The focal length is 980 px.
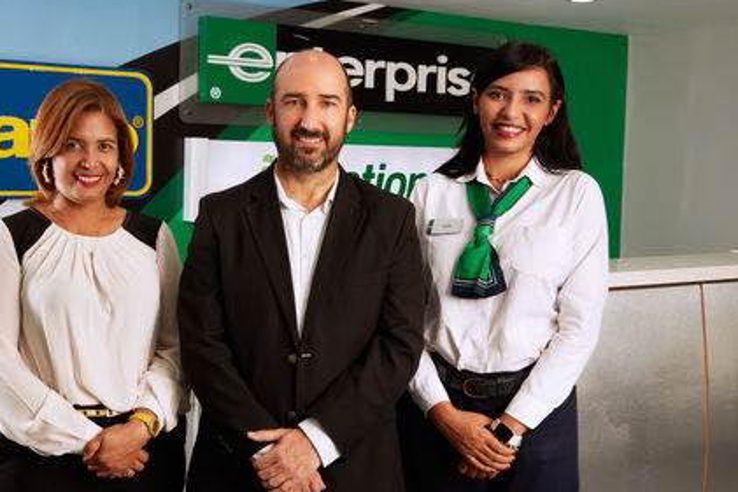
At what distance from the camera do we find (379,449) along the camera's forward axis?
2051 mm

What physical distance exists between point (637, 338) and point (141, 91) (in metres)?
3.09

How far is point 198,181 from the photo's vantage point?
5.27m

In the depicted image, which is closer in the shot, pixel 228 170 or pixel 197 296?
pixel 197 296

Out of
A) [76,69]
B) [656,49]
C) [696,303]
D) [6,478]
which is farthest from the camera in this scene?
[656,49]

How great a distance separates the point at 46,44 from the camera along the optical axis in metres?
4.75

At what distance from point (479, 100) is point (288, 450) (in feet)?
3.06

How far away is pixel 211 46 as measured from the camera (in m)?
5.32

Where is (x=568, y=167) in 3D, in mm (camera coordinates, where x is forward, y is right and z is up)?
(2345, 466, 184)

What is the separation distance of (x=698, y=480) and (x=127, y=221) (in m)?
2.09

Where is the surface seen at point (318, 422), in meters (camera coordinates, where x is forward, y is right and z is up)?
(1.94, -0.10, -0.35)

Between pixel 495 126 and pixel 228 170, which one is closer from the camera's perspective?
pixel 495 126

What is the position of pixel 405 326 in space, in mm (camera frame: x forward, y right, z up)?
(2029, 75, -166)

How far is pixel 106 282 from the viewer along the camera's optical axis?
6.59 feet

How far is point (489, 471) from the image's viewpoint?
2.15 meters

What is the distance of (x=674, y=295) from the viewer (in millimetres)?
3046

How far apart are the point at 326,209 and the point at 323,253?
10cm

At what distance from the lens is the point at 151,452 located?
80.4 inches

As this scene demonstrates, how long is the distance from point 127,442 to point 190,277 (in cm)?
35

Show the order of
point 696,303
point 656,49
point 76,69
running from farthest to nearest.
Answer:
point 656,49 → point 76,69 → point 696,303

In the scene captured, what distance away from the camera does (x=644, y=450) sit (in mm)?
3021

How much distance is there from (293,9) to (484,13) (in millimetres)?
1395

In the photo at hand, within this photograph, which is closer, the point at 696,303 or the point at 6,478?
the point at 6,478
